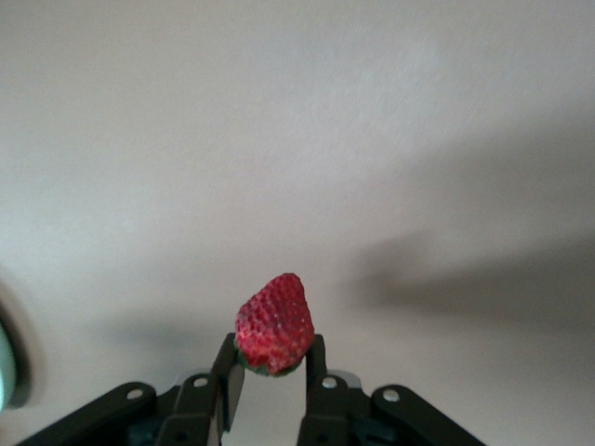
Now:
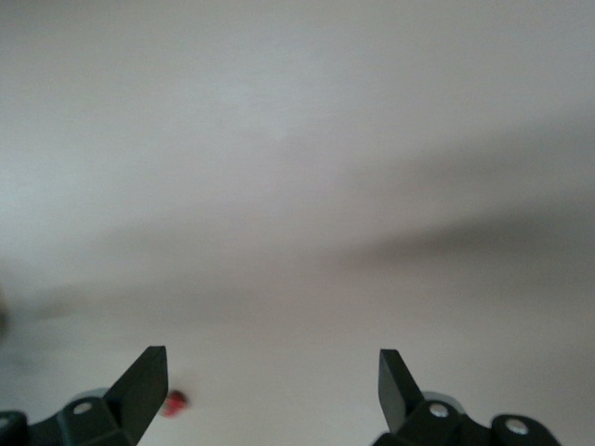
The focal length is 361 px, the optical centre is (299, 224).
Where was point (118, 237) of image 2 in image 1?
[159, 254]
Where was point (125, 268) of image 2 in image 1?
[171, 299]
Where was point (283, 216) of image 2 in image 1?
[424, 202]
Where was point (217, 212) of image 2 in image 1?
[303, 204]
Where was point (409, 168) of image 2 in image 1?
out of view
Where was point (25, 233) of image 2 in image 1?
[52, 254]
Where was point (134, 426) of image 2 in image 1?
on the gripper
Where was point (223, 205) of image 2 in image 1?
[314, 192]
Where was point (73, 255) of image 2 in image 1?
[107, 282]
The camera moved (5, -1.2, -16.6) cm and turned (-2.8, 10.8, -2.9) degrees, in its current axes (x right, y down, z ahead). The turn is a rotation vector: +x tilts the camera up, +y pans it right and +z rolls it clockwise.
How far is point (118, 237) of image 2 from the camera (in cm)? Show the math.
Match in image 1: (159, 254)
Lens distortion: small
Without the rotation = (159, 254) rotated by (2.8, -10.8, 2.9) degrees = (73, 229)
Parallax in x = 73 - 118 = -45 px
Pixels from centre = 73 - 299 = -226 px
Depth = (focal length * move right - pixels from centre * move ahead) / parallax = (361 * 5 - (-226) * (-16.6)) / (-45) = (1805 - 3751.6) / (-45) = -1946.6 / (-45) = 43.3 cm
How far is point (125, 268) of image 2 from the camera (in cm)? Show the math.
Match in image 1: (171, 299)
Lens distortion: small
Without the rotation = (171, 299) rotated by (2.8, -10.8, 2.9) degrees = (86, 278)
Parallax in x = 86 - 125 = -39 px
Pixels from centre = 86 - 299 = -213 px
Depth = (focal length * move right - pixels from centre * move ahead) / parallax = (361 * 5 - (-213) * (-16.6)) / (-39) = (1805 - 3535.8) / (-39) = -1730.8 / (-39) = 44.4 cm
